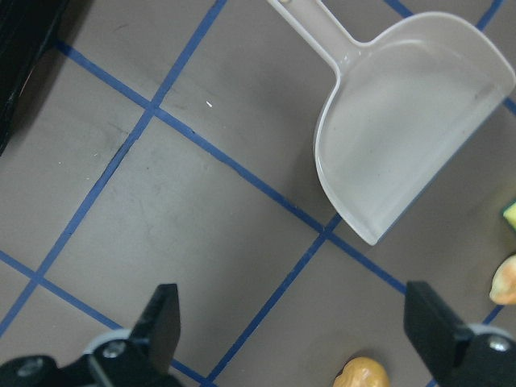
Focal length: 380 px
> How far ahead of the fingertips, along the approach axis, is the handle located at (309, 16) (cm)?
About 27.9 centimeters.
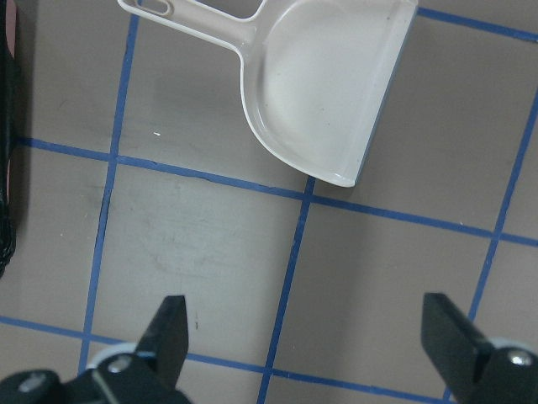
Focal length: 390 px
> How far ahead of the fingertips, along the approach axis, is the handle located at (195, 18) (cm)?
About 33.0 centimeters.
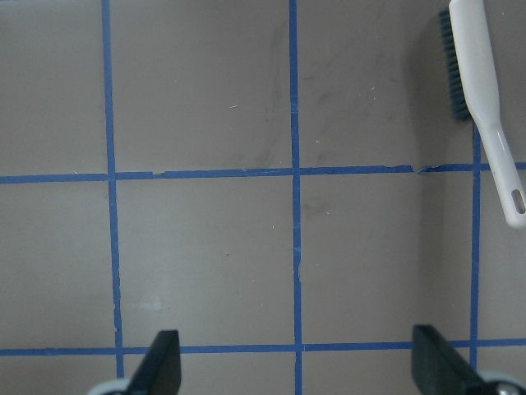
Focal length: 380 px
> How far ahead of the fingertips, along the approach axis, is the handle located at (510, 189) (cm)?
About 26.6 centimeters.
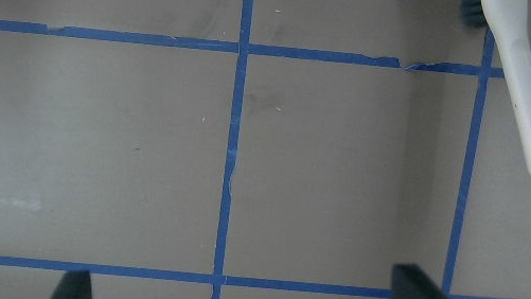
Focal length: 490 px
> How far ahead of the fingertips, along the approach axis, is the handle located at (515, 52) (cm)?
About 26.3 centimeters.
